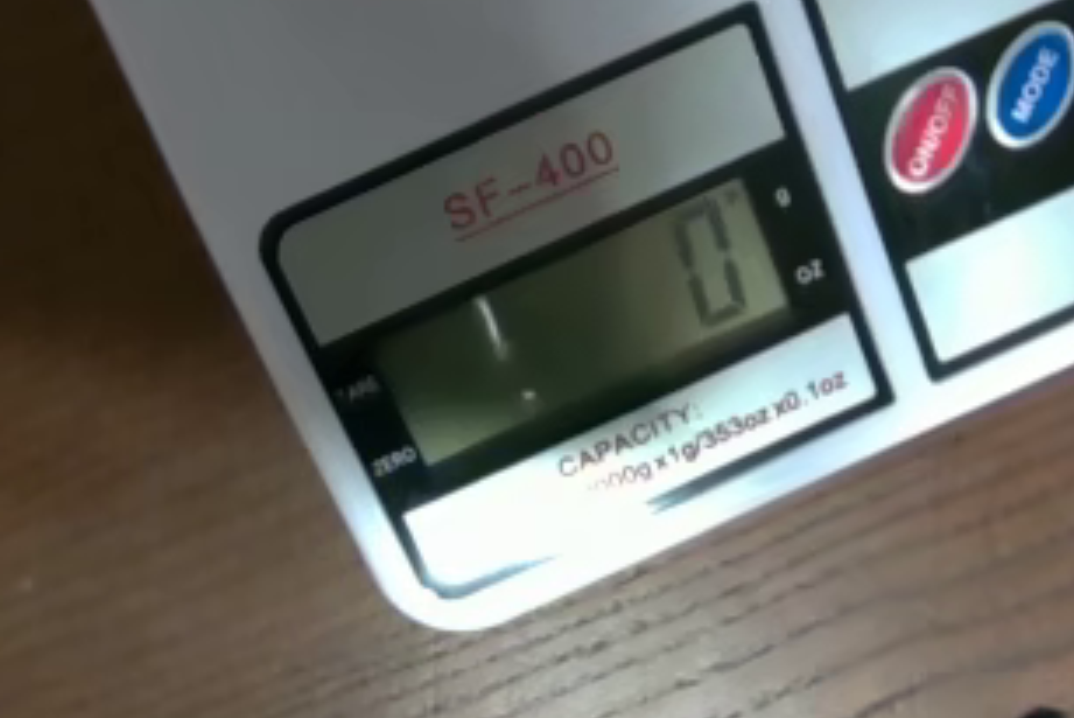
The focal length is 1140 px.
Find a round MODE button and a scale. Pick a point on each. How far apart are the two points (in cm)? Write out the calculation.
Round MODE button: pixel (935, 120), depth ≈ 14.5 cm
Scale: pixel (732, 106), depth ≈ 14.1 cm
Difference across the image ≈ 2.7 cm
Depth difference = 14.5 - 14.1 = 0.4 cm
Distance = √(difference across the image² + depth difference²) = √(2.7² + 0.4²) = 2.7 cm
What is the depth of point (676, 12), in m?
0.14
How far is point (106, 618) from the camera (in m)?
0.17
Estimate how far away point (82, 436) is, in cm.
16.3
